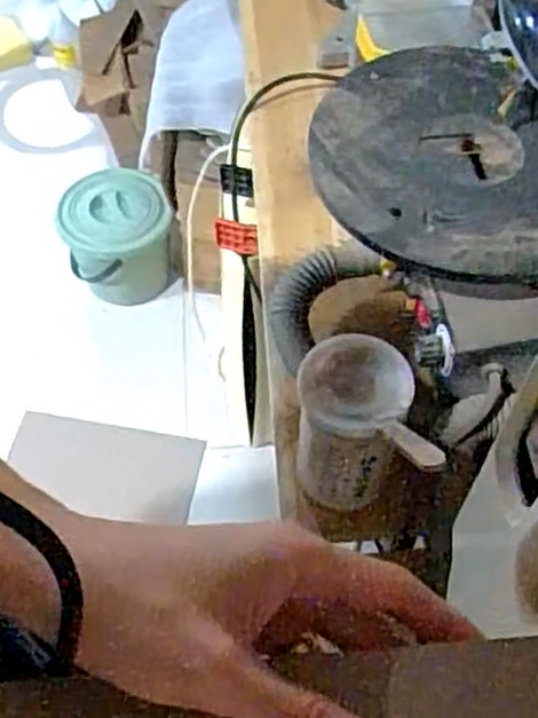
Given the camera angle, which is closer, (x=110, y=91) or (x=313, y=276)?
(x=313, y=276)

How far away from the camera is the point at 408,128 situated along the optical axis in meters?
0.60

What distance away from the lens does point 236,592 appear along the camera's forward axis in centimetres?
25.0

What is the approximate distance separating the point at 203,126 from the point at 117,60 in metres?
0.34

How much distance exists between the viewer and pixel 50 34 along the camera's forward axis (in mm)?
1839

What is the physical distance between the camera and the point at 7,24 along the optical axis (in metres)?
1.87

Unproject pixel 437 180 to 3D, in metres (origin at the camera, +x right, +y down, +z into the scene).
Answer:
(0.124, -0.131, 0.577)

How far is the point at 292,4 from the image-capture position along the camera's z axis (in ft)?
3.08

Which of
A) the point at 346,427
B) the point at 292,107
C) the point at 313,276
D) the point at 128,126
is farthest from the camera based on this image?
the point at 128,126

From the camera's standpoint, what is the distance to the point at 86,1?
5.826 feet

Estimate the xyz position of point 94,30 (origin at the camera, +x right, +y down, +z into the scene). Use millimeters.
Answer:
(-379, -720, 1782)

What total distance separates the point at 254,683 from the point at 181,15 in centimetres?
145.1

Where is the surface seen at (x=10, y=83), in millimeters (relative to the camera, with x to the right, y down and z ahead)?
(-578, -622, 1848)

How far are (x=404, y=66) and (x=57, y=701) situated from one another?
0.54m

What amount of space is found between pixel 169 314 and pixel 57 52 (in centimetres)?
72.5

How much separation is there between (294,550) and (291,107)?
2.291 ft

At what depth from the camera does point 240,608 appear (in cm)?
24.8

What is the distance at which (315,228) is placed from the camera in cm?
79.2

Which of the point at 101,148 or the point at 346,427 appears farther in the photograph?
the point at 101,148

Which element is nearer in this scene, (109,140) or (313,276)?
(313,276)

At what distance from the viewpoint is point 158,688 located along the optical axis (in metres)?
0.24

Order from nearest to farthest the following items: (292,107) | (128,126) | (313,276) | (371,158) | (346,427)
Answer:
(346,427) < (371,158) < (313,276) < (292,107) < (128,126)

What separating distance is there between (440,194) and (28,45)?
157.4 cm
